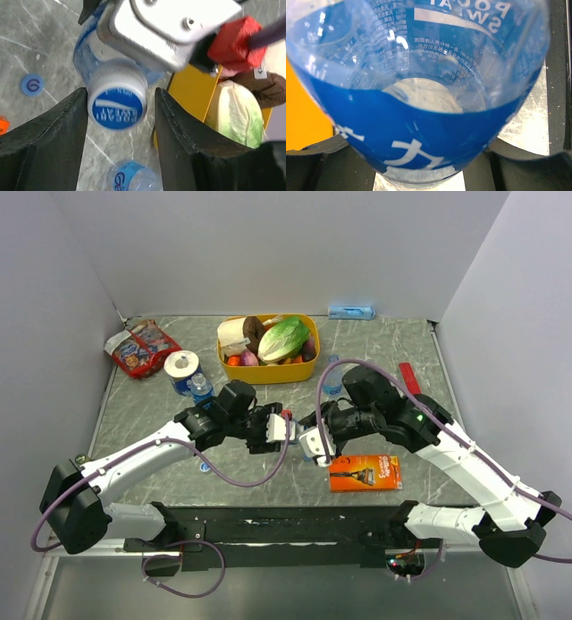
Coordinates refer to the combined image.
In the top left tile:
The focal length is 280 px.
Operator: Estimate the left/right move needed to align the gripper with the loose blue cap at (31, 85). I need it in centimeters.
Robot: left 13.7 cm
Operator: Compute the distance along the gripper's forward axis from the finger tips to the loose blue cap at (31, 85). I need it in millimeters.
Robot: 144 mm
